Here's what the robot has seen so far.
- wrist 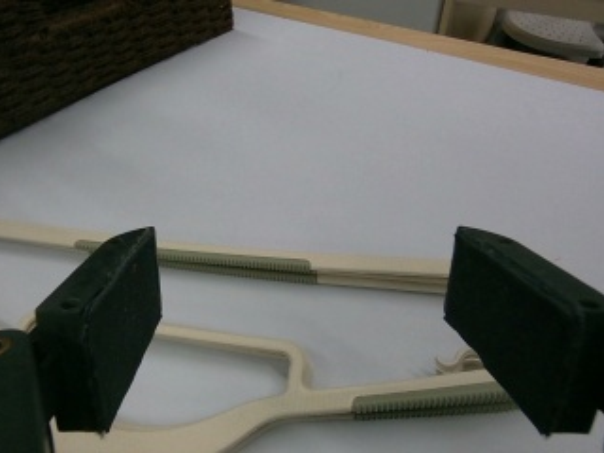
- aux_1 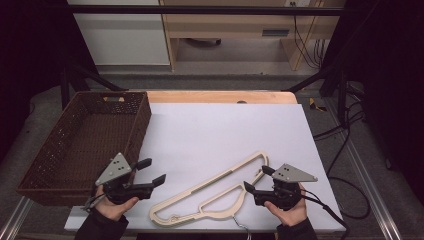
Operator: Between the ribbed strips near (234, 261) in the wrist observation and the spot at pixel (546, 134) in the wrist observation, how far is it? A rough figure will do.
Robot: 26 centimeters
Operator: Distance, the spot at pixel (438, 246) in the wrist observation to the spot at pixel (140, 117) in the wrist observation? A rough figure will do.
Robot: 28 centimeters
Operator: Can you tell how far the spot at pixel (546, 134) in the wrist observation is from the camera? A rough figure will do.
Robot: 34 centimeters
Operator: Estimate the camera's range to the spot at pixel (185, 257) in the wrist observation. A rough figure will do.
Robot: 25 centimeters
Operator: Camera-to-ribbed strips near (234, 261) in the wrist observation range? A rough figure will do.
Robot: 25 centimeters
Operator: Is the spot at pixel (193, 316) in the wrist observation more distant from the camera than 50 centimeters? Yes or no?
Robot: no
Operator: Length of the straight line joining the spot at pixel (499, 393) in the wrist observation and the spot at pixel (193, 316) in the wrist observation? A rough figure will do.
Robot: 15 centimeters
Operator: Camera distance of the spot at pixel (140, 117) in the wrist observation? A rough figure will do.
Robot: 37 centimeters
